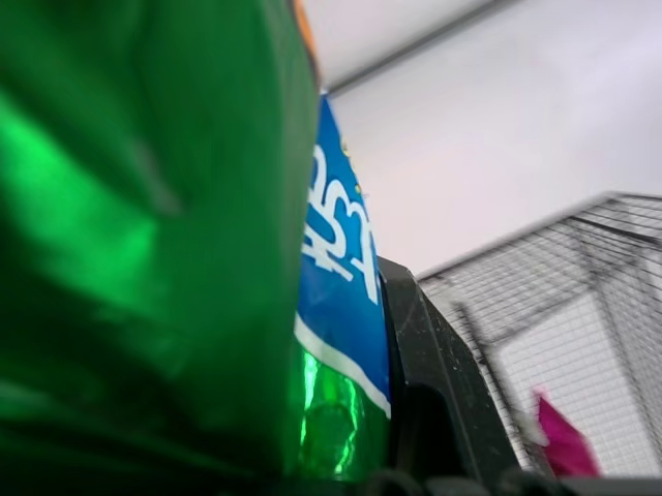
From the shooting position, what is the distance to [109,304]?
5.8 centimetres

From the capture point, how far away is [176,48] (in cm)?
7.2

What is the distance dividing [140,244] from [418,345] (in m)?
0.05

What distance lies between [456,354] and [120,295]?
0.06m

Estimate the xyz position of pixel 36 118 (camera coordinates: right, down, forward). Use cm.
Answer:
(-3.9, -1.8, 5.4)

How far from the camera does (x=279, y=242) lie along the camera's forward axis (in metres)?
0.07

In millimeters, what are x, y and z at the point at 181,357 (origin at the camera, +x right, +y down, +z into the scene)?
(-23, 17, 62)

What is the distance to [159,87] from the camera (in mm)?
70

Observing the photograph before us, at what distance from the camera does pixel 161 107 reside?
7.0cm

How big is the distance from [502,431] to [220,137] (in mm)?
72

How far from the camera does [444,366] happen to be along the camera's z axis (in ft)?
0.23

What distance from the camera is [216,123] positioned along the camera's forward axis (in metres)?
0.08

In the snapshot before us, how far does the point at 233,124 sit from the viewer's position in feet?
0.26

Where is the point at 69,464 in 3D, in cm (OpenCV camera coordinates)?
(-3.6, 3.0, 5.6)

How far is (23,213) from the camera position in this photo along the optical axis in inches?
2.06

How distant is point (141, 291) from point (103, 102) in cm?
3.0

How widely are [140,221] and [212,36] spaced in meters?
0.04
